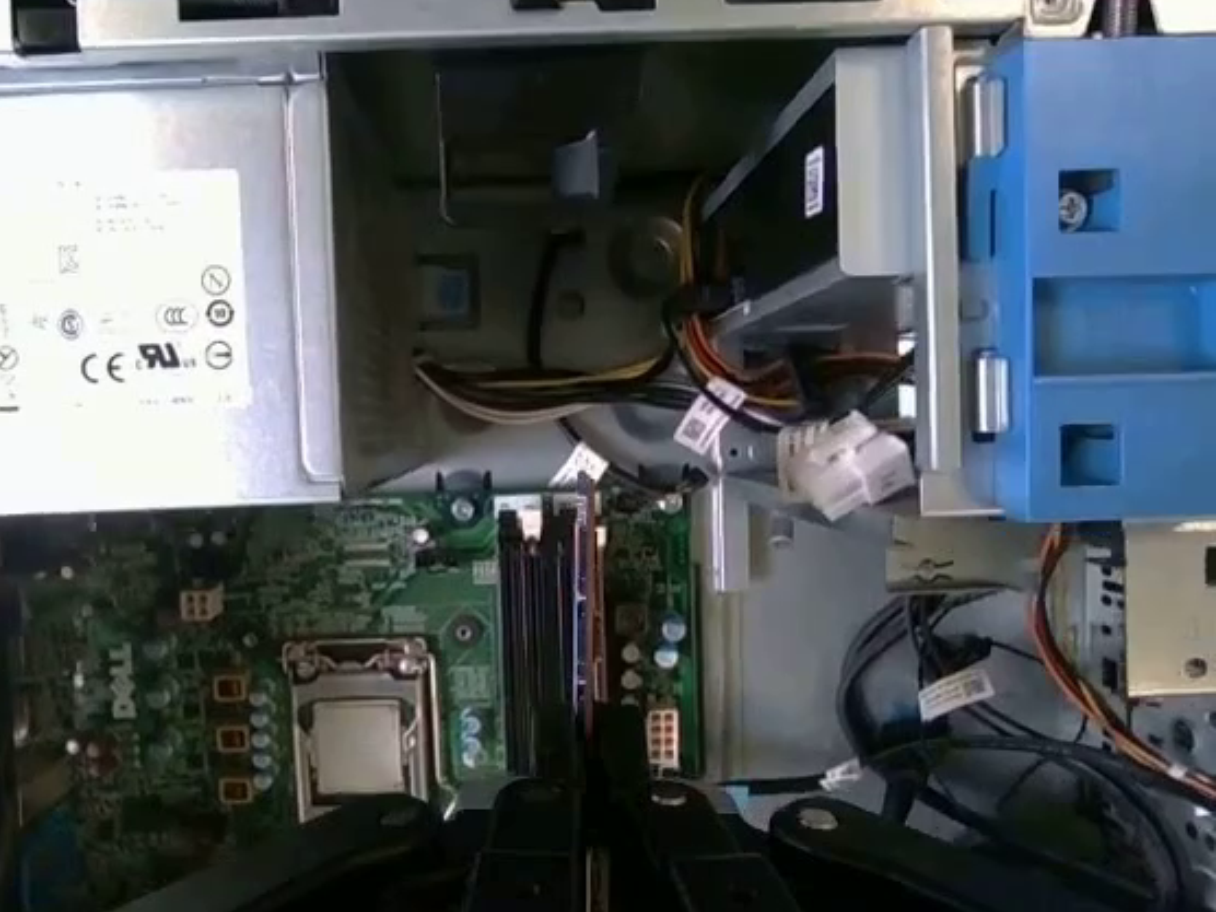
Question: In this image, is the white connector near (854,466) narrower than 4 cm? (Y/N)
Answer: Y.

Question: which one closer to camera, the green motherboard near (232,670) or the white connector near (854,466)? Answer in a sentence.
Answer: The white connector is the nearer one.

